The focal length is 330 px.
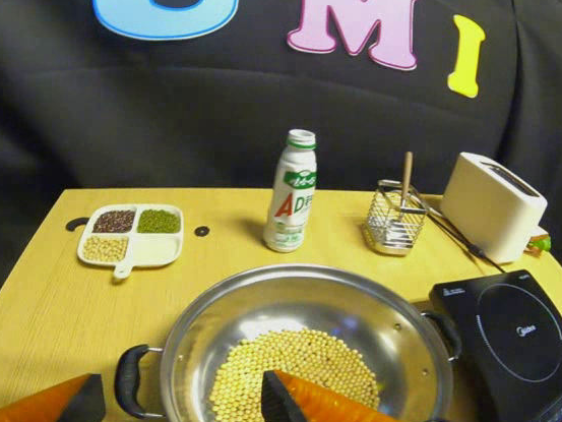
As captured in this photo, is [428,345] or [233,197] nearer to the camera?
[428,345]

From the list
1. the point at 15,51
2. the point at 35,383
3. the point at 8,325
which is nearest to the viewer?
the point at 35,383

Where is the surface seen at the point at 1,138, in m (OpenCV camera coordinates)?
(-0.536, -0.183, 0.456)

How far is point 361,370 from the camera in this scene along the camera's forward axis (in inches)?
12.58

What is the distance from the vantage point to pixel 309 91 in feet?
2.270

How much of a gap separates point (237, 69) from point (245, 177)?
28.2 cm

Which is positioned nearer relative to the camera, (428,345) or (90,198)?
(428,345)

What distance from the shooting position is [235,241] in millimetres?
512

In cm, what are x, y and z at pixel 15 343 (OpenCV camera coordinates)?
(-28.1, 16.9, 24.1)

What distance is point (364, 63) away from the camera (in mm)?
687

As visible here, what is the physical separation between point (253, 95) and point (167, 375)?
2.010 ft

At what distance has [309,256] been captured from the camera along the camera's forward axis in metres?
0.505

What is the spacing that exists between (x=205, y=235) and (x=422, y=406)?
1.371 feet

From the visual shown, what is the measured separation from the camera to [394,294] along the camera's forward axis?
34.9 cm

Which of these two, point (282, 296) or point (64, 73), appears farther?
point (64, 73)

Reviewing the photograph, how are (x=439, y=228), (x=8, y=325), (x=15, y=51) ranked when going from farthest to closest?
(x=439, y=228)
(x=15, y=51)
(x=8, y=325)

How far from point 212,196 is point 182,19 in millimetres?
408

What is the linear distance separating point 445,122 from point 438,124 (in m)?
0.029

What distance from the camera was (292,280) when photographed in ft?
1.157

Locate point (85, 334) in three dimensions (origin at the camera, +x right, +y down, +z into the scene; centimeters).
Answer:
(-20.9, 15.8, 28.8)

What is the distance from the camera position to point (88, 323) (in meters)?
0.303

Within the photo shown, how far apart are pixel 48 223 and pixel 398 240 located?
0.603 meters

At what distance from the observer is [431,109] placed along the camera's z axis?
2.603 ft
